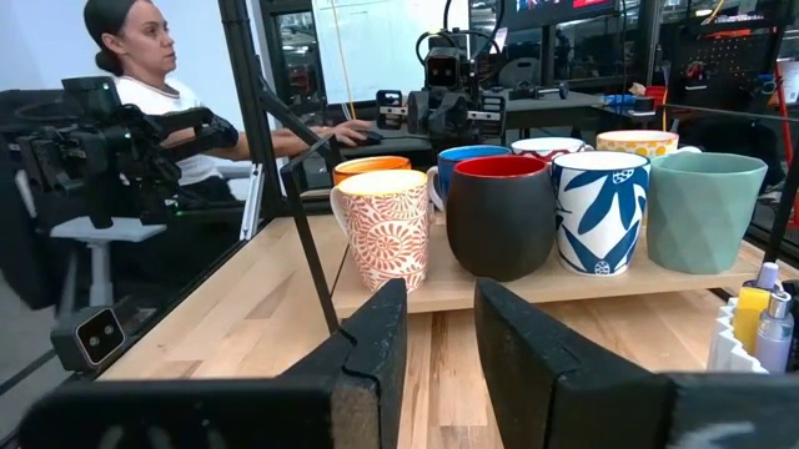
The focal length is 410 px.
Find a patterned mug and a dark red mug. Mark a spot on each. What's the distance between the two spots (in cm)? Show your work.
Patterned mug: pixel (378, 198), depth ≈ 33.9 cm
Dark red mug: pixel (501, 201), depth ≈ 34.5 cm
Gap in the image plane ≈ 10.3 cm
Depth gap = 34.5 - 33.9 = 0.6 cm
Straight-line distance = √(gap in the image plane² + depth gap²) = √(10.3² + 0.6²) = 10.3 cm
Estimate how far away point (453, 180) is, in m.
0.380
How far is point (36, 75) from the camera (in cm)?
210.9
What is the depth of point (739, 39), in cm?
224.1
